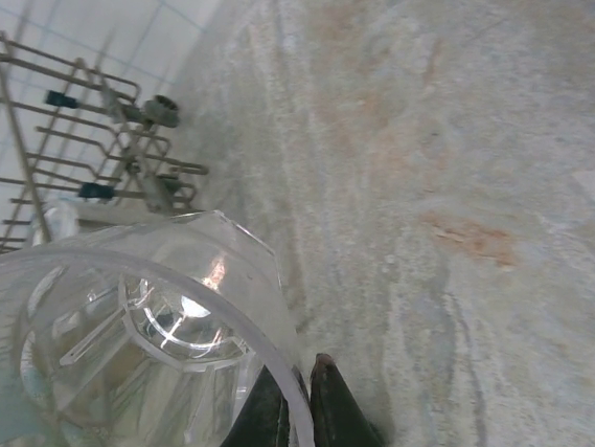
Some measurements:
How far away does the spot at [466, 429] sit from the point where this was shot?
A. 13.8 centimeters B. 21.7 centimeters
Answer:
B. 21.7 centimeters
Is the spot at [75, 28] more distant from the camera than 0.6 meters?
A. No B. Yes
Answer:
A. No
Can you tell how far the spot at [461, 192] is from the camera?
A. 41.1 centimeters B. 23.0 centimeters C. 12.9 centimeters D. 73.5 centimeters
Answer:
B. 23.0 centimeters
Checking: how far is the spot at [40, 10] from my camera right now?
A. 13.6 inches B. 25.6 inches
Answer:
A. 13.6 inches
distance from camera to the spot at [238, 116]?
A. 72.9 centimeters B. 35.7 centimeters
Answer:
B. 35.7 centimeters
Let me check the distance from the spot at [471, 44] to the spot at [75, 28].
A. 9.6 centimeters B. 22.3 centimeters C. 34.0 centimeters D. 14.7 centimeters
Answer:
C. 34.0 centimeters
